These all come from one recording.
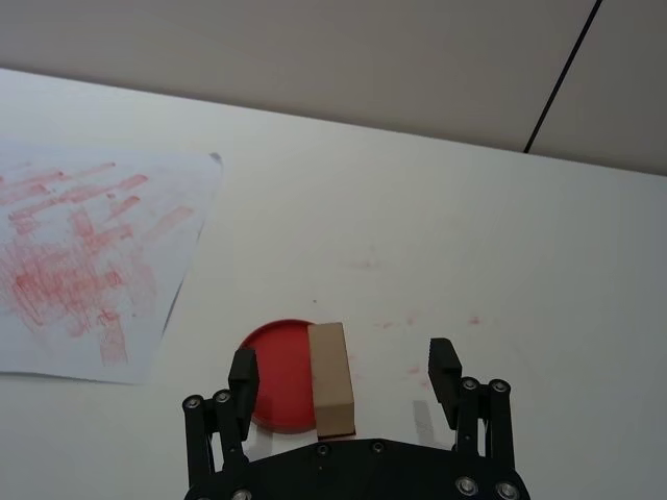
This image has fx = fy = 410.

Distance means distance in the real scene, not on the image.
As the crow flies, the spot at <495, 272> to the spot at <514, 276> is 14 millimetres.
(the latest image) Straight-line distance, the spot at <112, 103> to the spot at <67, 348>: 233 millimetres.
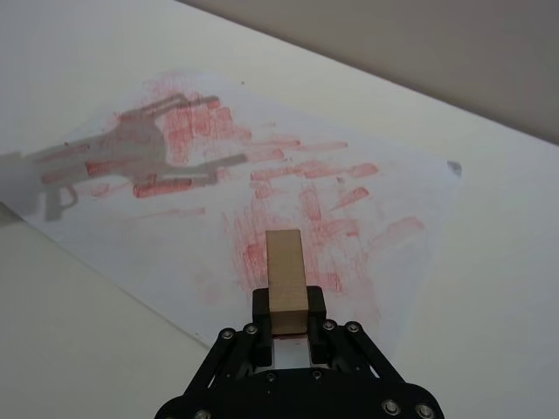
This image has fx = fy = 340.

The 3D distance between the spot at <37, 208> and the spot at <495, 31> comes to 347 millimetres.
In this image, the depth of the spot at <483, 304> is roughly 195 millimetres.
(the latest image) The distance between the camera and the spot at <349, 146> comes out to 255 millimetres.
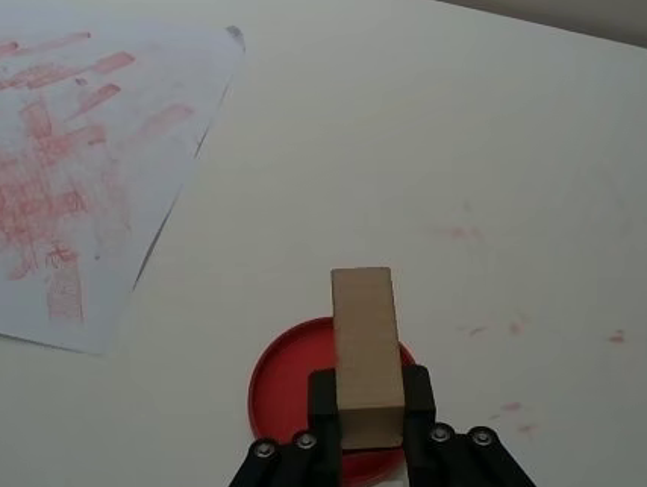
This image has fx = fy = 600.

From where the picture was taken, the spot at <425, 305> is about 261 millimetres away.
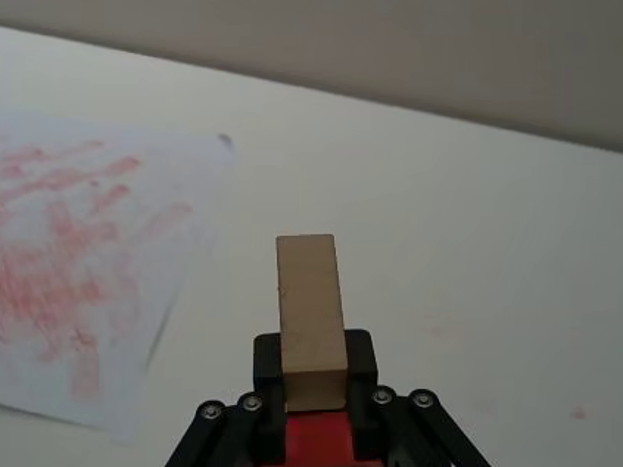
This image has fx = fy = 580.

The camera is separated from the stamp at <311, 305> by 163 millimetres.
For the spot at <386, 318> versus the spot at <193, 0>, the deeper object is the spot at <193, 0>.
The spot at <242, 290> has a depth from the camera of 311 millimetres.
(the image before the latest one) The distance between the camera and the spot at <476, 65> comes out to 323 millimetres.
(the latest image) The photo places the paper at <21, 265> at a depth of 309 millimetres.
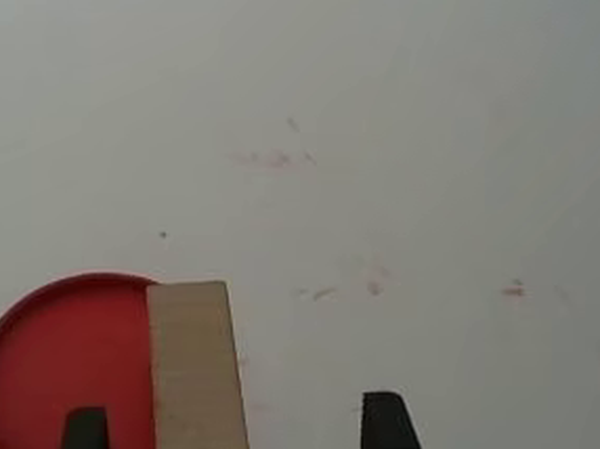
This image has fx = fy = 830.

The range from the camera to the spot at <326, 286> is 254 millimetres.
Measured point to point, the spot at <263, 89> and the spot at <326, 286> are 75 millimetres apart.
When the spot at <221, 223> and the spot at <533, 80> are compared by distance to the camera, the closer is the spot at <221, 223>.
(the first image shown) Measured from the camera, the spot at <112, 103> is 368 millimetres away.
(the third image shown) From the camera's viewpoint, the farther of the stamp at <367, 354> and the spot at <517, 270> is the spot at <517, 270>.
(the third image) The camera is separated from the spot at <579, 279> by 268 millimetres.
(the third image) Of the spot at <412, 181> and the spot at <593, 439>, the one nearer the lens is the spot at <593, 439>.
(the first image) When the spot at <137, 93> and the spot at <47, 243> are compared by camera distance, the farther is the spot at <137, 93>.
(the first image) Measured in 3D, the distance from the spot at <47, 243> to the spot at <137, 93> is 174 millimetres.
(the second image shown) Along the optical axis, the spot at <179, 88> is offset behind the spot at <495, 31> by 56 millimetres.
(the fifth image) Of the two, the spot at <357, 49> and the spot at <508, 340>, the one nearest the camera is the spot at <508, 340>.
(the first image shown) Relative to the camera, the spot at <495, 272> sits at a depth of 308 millimetres.
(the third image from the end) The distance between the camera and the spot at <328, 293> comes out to 263 millimetres.
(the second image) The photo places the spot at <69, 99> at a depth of 293 millimetres.
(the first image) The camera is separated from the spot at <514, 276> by 307 millimetres.
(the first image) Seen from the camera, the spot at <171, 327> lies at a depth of 257 millimetres.
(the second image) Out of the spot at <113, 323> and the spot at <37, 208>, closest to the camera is the spot at <113, 323>.
